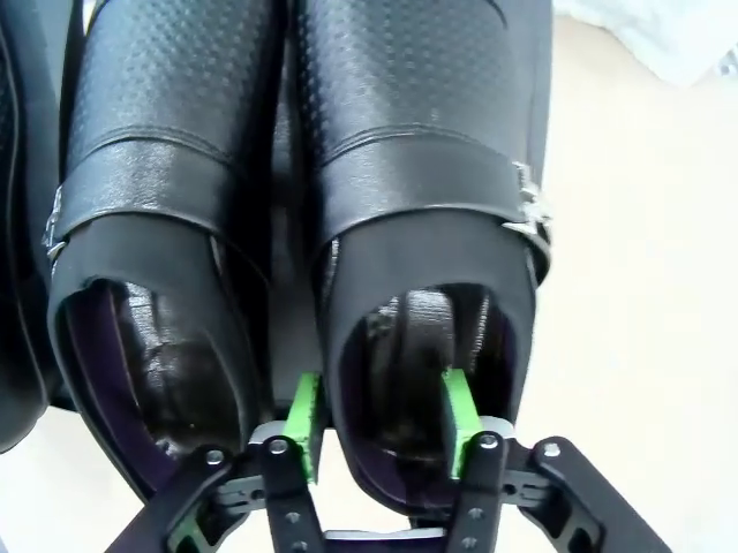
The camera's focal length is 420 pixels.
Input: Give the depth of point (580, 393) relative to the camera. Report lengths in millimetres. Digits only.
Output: 301
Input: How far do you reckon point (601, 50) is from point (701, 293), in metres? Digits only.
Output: 0.244
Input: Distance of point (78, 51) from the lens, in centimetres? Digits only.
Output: 14.8
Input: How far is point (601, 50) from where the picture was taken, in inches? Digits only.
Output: 10.9
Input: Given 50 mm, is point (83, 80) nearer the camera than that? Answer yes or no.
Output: No.
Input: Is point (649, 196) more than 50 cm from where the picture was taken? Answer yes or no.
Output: No.
